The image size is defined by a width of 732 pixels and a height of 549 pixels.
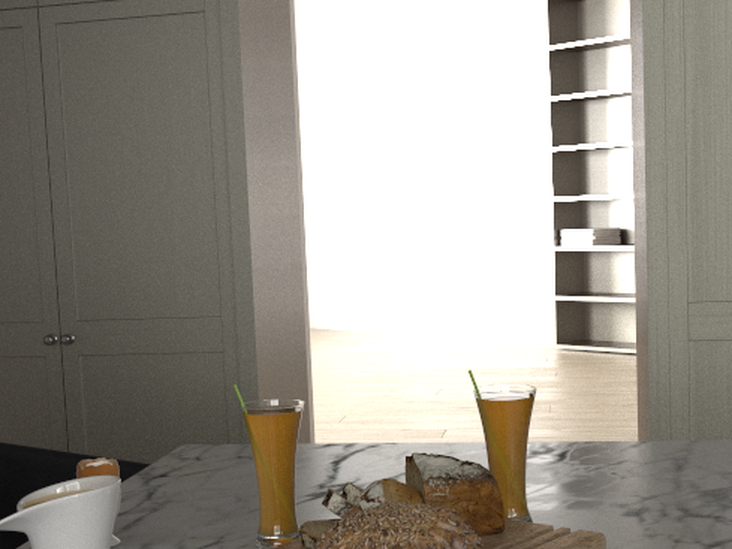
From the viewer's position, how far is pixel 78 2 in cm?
332

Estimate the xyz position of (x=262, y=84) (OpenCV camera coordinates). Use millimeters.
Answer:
(-268, -489, 3449)

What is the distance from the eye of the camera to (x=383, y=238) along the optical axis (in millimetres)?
9621

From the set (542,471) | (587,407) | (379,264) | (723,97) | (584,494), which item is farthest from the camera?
(379,264)

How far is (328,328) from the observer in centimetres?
1013

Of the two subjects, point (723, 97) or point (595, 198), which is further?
point (595, 198)

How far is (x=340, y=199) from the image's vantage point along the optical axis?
9.93 meters

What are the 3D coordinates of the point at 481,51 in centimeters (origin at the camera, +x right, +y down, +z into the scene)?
(75, -145, 883)

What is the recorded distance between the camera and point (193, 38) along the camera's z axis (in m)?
3.29

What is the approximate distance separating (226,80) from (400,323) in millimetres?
6382

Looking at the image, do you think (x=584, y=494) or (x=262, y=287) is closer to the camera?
(x=584, y=494)

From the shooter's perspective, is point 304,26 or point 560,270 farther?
point 304,26

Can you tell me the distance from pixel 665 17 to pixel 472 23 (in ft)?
19.3

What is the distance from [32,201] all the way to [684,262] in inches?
63.8

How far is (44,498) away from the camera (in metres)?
1.39

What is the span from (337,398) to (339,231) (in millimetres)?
3581

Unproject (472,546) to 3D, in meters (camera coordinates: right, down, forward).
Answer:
(0.09, 0.24, 1.17)

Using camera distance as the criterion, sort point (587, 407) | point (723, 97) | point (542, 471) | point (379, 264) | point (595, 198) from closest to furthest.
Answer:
point (542, 471) → point (723, 97) → point (587, 407) → point (595, 198) → point (379, 264)

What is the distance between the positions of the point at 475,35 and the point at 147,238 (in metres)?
5.85

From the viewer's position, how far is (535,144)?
855 cm

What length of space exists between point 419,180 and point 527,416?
788 cm

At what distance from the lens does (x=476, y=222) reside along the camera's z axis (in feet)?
29.4

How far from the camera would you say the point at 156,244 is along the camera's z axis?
10.9ft
